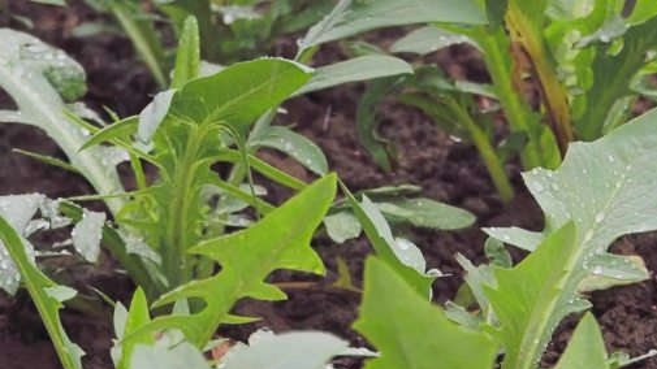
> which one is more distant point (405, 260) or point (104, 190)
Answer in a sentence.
As for point (405, 260) and point (104, 190), the farther away is point (104, 190).
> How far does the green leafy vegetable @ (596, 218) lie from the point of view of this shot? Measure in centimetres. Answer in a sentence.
The green leafy vegetable @ (596, 218) lies at roughly 99.6 cm from the camera.
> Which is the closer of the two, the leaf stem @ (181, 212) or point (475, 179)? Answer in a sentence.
Between point (475, 179) and the leaf stem @ (181, 212), the nearer to the camera turns out to be the leaf stem @ (181, 212).
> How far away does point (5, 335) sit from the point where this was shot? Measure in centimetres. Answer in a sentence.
The distance from the camera to point (5, 335) comes out to 109.5 cm.
